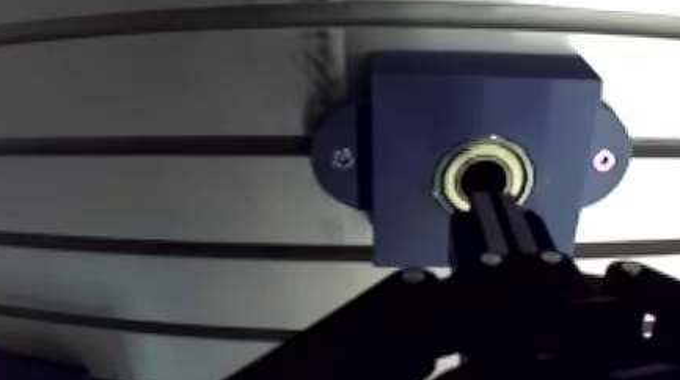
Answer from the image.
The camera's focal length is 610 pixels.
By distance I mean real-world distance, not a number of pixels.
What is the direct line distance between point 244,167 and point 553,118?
11.6 centimetres.
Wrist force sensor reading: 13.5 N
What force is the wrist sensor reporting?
13.5 N
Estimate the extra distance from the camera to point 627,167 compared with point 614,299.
9.5 centimetres.
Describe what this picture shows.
A black gripper reaches toward a metallic ring set in a dark blue block with rounded tabs on its sides, on a pale grooved surface.
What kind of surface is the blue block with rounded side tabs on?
The block is on a pale surface with dark parallel grooves.
